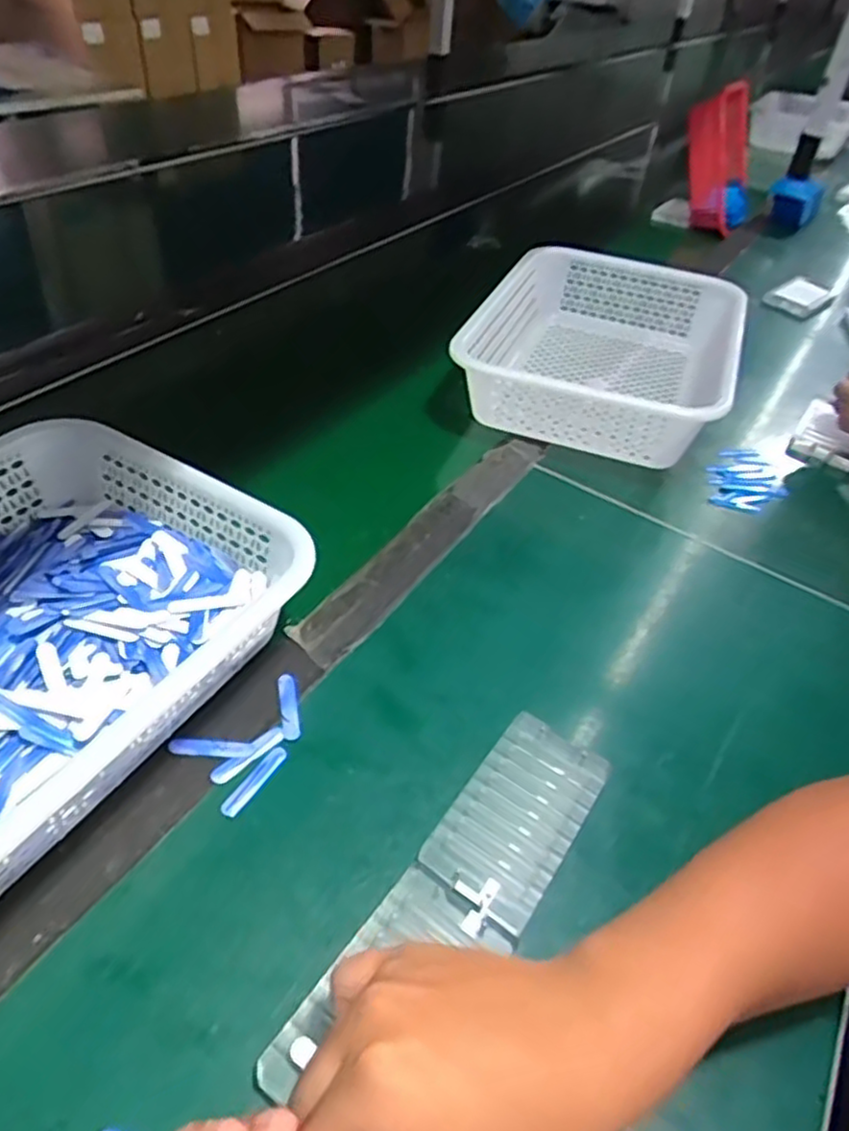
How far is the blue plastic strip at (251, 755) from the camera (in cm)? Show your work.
Edge pixels: (212, 782), (281, 730)
Real size ~ 5.3 cm
Size in the image = sqrt((281 - 212)**2 + (782 - 730)**2) = 86 px
Focal length ~ 710 px
Depth = focal length * real size / size in the image = 710 * 5.3 / 86 = 43.8 cm
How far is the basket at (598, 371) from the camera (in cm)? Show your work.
Edge pixels: (454, 336), (734, 397)
Real size ~ 31.9 cm
Size in the image = sqrt((734 - 454)**2 + (397 - 336)**2) = 287 px
Depth = focal length * real size / size in the image = 710 * 31.9 / 287 = 78.9 cm
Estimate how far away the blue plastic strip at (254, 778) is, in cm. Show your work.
Edge pixels: (284, 747), (224, 816)
Real size ~ 5.5 cm
Size in the image = sqrt((284 - 224)**2 + (816 - 747)**2) = 91 px
Depth = focal length * real size / size in the image = 710 * 5.5 / 91 = 42.9 cm
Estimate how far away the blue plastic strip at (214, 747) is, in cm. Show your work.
Edge pixels: (168, 746), (250, 751)
Real size ~ 5.0 cm
Size in the image = sqrt((250 - 168)**2 + (751 - 746)**2) = 82 px
Depth = focal length * real size / size in the image = 710 * 5.0 / 82 = 43.3 cm
